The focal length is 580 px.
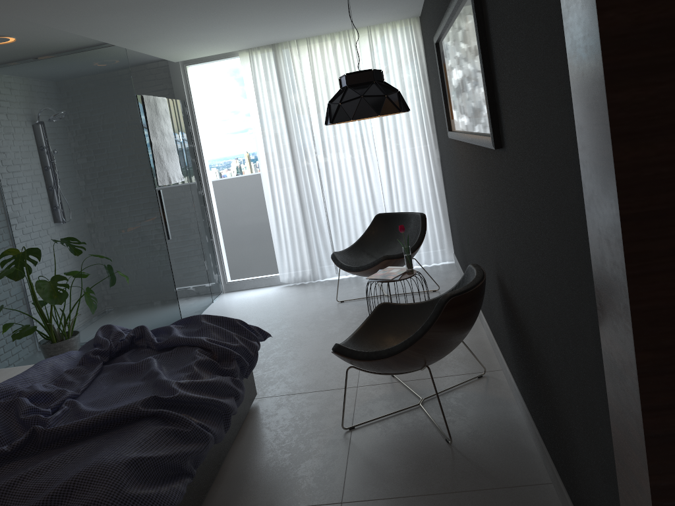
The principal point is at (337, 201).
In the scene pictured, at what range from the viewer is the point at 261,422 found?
10.6ft

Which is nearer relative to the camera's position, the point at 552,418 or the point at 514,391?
the point at 552,418

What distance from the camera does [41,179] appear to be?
5.10 metres

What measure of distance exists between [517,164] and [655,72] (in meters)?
1.57

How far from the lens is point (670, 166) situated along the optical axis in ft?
1.83

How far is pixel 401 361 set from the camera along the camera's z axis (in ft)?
9.01

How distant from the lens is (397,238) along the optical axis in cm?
538

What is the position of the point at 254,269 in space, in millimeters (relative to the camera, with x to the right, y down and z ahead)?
(-908, 748, 6337)

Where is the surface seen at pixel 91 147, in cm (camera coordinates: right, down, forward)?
(-212, -46, 502)

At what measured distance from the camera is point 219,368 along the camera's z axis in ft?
9.06

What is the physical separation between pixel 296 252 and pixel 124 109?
2.26 meters

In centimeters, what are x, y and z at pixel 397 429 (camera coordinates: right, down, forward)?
(30, 114, 291)

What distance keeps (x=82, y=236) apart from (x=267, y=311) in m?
1.77

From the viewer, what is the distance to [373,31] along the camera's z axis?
5783 millimetres

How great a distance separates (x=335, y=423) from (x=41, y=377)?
1.48 m

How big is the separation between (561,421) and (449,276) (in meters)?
3.51

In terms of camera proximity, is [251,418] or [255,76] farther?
[255,76]

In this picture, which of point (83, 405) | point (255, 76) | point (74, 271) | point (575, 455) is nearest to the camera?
point (575, 455)

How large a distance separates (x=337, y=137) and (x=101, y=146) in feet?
7.34

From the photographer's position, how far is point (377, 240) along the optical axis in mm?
5459

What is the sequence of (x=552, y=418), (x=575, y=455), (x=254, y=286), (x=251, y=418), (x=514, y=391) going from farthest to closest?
(x=254, y=286) > (x=251, y=418) > (x=514, y=391) > (x=552, y=418) > (x=575, y=455)

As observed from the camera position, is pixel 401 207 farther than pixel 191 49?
Yes

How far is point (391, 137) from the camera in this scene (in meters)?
5.91
